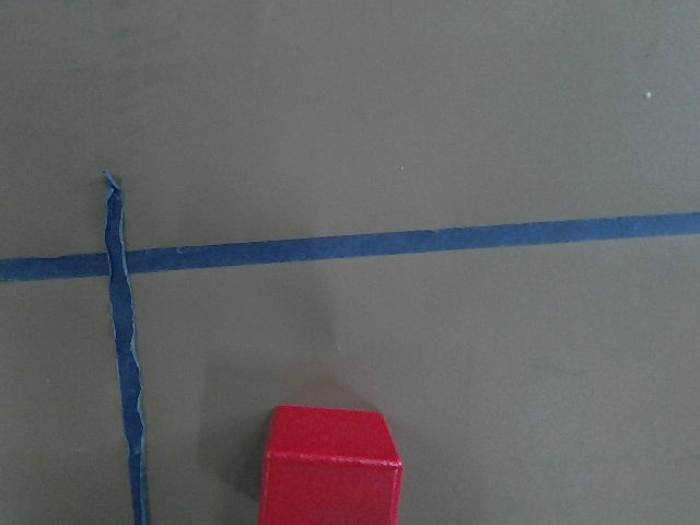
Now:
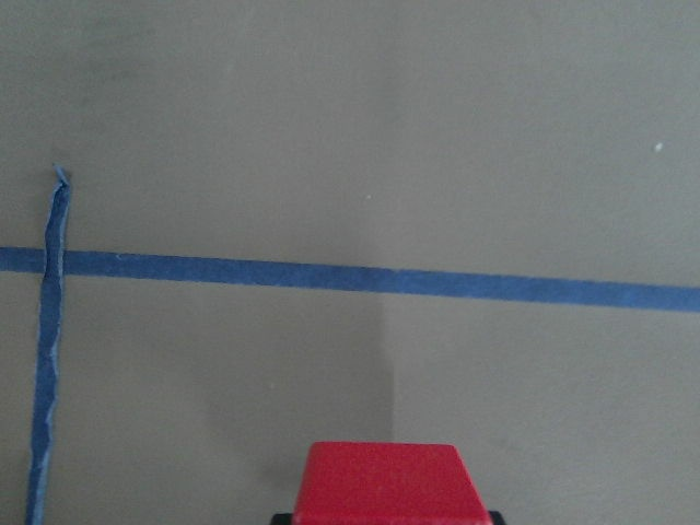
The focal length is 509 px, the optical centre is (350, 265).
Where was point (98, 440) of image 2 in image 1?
[186, 419]
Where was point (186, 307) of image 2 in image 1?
[249, 289]
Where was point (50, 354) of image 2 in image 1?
[130, 349]
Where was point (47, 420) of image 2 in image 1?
[137, 409]
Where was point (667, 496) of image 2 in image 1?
[684, 393]
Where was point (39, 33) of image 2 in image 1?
[67, 45]
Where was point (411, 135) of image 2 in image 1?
[435, 104]
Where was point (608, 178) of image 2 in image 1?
[612, 124]
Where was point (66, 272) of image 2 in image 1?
[131, 272]
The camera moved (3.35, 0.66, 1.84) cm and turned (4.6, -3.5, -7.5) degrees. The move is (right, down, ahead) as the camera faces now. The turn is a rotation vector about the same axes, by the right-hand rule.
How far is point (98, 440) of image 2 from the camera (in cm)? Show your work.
Same point in image 1: (186, 419)
Lens distortion: small
With the camera's turn undone = (186, 419) rotated by (-4.6, 3.5, 7.5) degrees = (194, 440)
Disparity in x = 194 - 98 = 96 px
Pixels from centre = 194 - 350 = -156 px
Depth = (focal length * move right - pixels from centre * move ahead) / disparity = (509 * 3.35 - (-156) * 1.84) / 96 = (1705.15 - (-287.04)) / 96 = 1992.19 / 96 = 20.8 cm
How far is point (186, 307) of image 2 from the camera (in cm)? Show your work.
Same point in image 1: (249, 289)
Lens distortion: small
With the camera's turn undone = (249, 289) rotated by (-4.6, 3.5, 7.5) degrees = (275, 318)
Disparity in x = 275 - 186 = 89 px
Pixels from centre = 275 - 350 = -75 px
Depth = (focal length * move right - pixels from centre * move ahead) / disparity = (509 * 3.35 - (-75) * 1.84) / 89 = (1705.15 - (-138)) / 89 = 1843.15 / 89 = 20.7 cm
